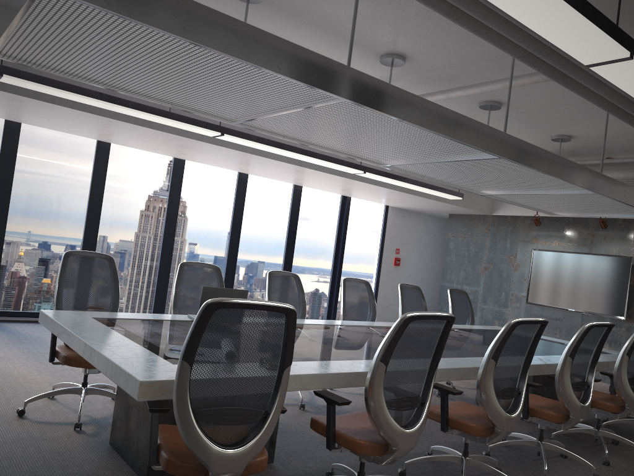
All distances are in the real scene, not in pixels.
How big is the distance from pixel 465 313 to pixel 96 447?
16.6ft

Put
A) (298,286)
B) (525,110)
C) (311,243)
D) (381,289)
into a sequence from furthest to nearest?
(381,289) → (311,243) → (525,110) → (298,286)

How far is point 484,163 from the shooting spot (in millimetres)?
4636

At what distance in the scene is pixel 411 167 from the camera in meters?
5.22

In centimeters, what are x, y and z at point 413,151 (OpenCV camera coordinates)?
(80, -71, 451)

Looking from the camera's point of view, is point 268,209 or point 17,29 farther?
point 268,209

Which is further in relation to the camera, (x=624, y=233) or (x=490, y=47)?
(x=624, y=233)

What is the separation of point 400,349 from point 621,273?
686 centimetres

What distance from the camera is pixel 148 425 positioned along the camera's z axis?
306 cm

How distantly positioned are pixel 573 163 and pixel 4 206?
6651 mm

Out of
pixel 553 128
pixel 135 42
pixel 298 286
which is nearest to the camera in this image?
pixel 135 42

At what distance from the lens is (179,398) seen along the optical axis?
2.20 m

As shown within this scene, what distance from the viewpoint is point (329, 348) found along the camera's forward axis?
378cm

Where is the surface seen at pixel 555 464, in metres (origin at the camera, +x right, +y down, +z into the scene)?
(1.84, 1.75, 4.25)

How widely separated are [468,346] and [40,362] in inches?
159

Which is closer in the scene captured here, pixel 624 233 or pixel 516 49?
pixel 516 49

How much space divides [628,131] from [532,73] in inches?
106

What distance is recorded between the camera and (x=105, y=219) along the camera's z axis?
7856 mm

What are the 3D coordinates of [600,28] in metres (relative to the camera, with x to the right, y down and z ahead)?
(1.20, -0.89, 2.33)

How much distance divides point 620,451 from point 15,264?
7.18m

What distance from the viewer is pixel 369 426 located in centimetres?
310

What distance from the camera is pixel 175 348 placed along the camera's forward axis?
2963 mm

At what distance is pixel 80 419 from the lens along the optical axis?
3883 mm
